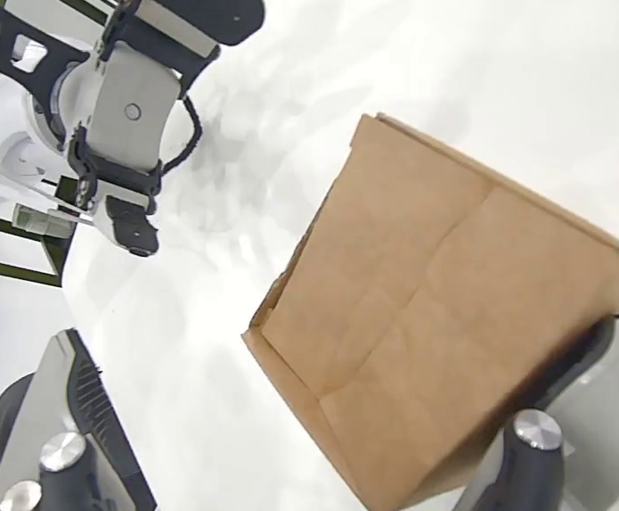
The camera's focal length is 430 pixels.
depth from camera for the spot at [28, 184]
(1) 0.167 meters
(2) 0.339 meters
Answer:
2
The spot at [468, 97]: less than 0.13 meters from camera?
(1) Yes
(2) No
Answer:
2
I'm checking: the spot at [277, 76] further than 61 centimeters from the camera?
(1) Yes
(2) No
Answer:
2
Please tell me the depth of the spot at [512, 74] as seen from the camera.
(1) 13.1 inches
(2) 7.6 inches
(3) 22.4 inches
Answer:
2
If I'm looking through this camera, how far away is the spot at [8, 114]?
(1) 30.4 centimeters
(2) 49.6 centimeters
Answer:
1
